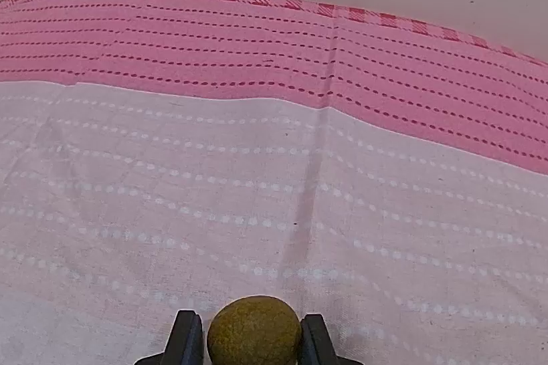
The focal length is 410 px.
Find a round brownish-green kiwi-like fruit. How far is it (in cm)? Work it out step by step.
Position in the image: (252, 338)
Endpoints: (208, 347), (299, 337)
Size in the image = √((299 - 208)² + (347 - 337)²) = 92 px
Physical size ≈ 2.5 cm
Distance = focal length × physical size / size in the image = 410 × 2.5 / 92 = 11.1 cm
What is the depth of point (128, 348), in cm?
12.1
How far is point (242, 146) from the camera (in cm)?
18.1
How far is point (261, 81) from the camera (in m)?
0.216
